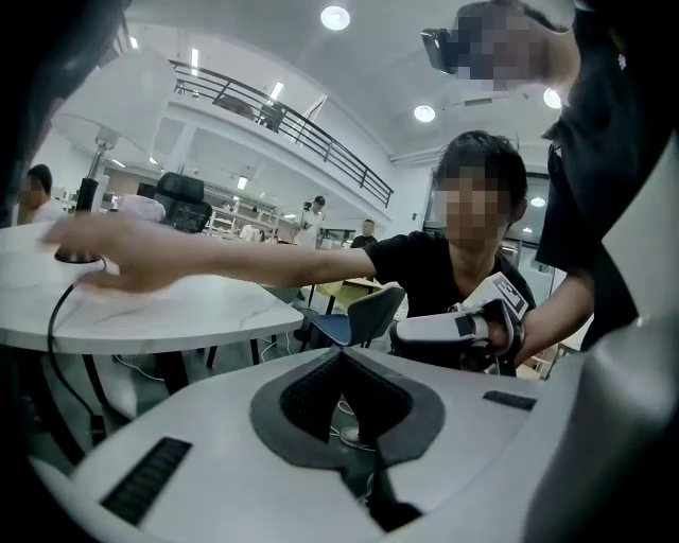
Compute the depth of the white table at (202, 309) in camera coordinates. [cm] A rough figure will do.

About 16 cm.

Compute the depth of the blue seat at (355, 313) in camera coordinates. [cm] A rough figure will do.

About 78 cm.

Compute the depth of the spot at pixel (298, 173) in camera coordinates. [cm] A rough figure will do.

About 286 cm.

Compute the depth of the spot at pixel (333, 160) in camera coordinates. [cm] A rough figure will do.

About 339 cm.

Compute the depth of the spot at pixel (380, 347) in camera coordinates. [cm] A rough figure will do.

About 180 cm.

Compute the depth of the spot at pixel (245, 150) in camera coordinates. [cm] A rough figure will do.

About 227 cm.

